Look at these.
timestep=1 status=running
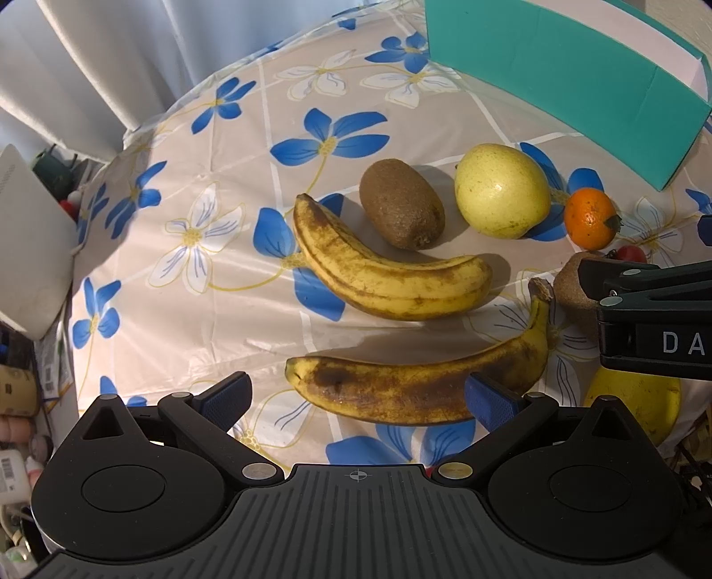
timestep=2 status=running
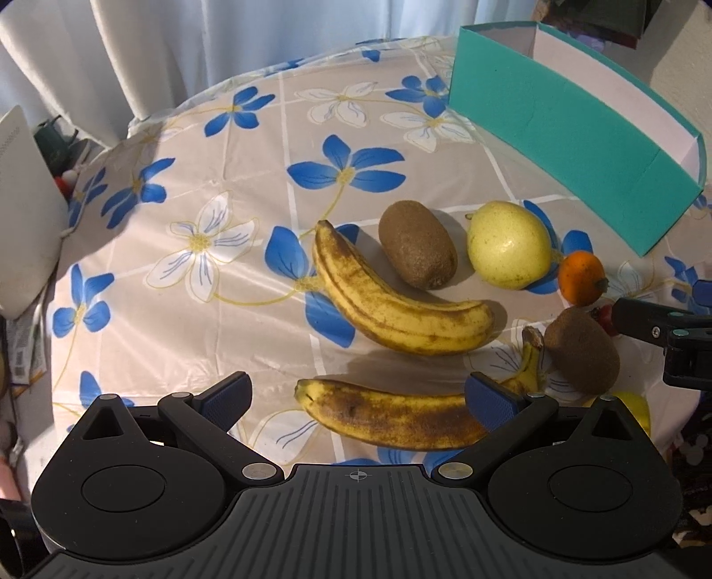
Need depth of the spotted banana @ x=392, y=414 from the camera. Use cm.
17.4

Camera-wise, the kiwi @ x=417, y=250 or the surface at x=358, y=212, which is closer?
kiwi @ x=417, y=250

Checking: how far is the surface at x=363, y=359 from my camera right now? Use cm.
21.7

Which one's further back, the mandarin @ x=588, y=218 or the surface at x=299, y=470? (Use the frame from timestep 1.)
mandarin @ x=588, y=218

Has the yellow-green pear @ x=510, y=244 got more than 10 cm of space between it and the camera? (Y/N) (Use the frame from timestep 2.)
Y

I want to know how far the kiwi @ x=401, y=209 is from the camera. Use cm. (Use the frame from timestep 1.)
19.4

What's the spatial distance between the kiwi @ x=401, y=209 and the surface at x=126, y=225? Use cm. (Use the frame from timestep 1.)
30.3

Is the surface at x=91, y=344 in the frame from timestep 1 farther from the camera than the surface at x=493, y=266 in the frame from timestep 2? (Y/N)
Y

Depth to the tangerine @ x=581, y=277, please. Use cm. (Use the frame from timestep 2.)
20.3

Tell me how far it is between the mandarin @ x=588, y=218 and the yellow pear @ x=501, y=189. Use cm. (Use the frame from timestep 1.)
6.4

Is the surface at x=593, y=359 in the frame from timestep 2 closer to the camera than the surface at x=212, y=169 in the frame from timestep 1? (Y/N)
Y

